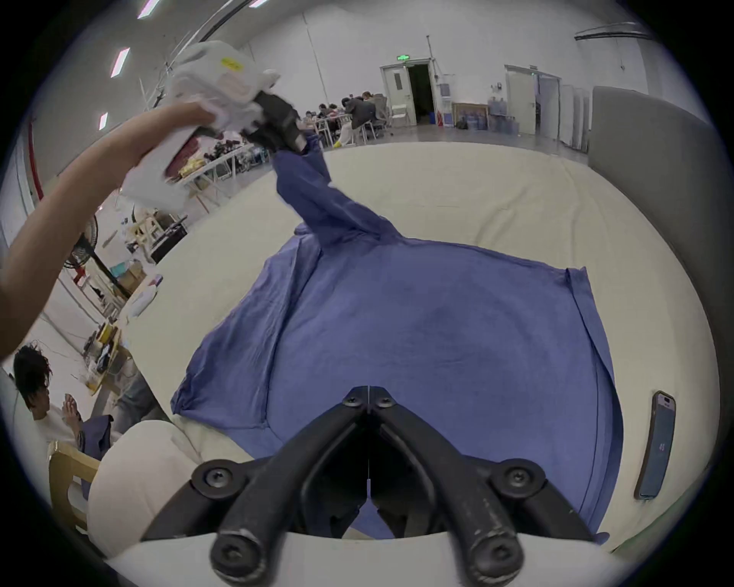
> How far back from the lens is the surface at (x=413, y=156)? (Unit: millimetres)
About 760 millimetres.
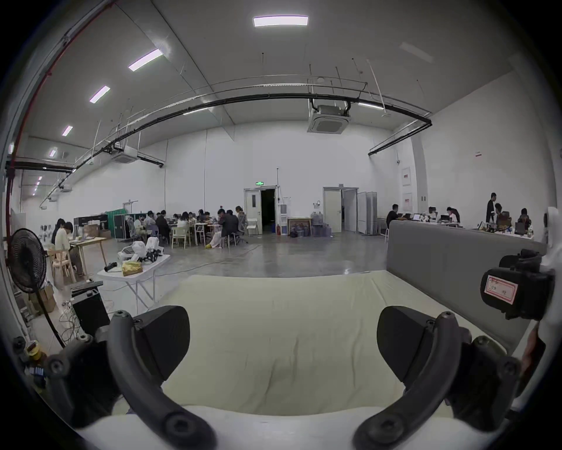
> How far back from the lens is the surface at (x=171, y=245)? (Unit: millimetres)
About 5040 millimetres.
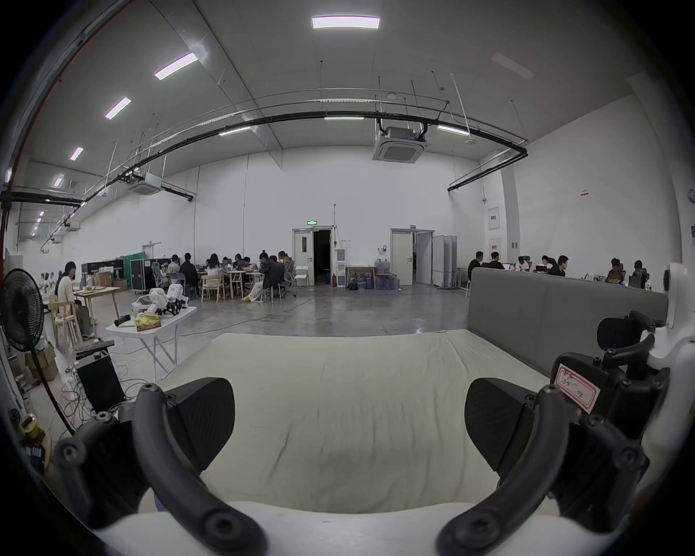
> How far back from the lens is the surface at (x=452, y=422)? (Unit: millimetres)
About 559 millimetres.
